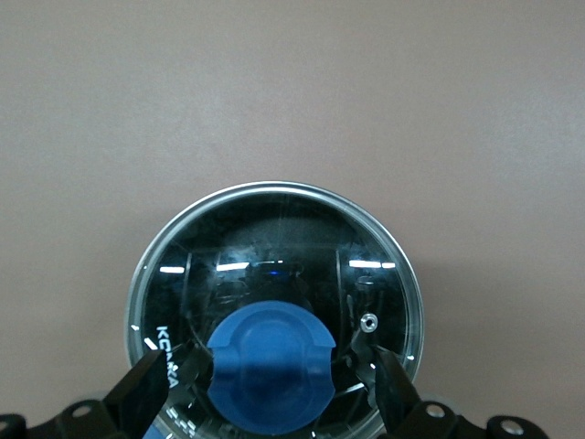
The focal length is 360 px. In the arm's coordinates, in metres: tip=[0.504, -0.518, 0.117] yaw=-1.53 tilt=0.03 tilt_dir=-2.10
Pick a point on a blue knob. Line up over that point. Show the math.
Blue knob: pixel (270, 366)
Spot straight below the gripper: (273, 357)
Offset right in the picture ≈ -0.001 m
Offset up in the picture ≈ 0.000 m
Picture right, in the arm's axes = (cos(yaw), sin(yaw)) = (cos(-1.53), sin(-1.53)) = (0.041, -0.999)
Picture up, in the arm's axes = (-sin(yaw), cos(yaw)) = (0.999, 0.041)
Move = offset right × picture right + offset up × picture up = -0.001 × (0.041, -0.999) + 0.000 × (0.999, 0.041) = (0.000, 0.001) m
Goal = tip + move = (0.504, -0.518) + (0.000, 0.001) = (0.504, -0.517) m
Distance to move = √(0.000² + 0.001²) = 0.001 m
Already lined up (within 0.02 m)? 0.001 < 0.02, so yes
